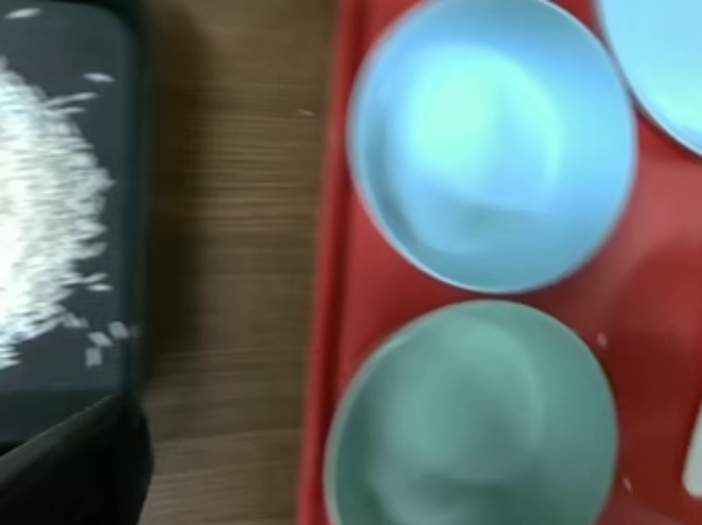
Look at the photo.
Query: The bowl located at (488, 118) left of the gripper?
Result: Nope
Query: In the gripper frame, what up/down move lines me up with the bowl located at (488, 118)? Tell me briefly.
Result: The gripper should go 0.036 meters down.
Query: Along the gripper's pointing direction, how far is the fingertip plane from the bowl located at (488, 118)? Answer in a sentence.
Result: Moving straight along its axis, the tool tip reaches the level of the bowl located at (488, 118) after 0.221 meters.
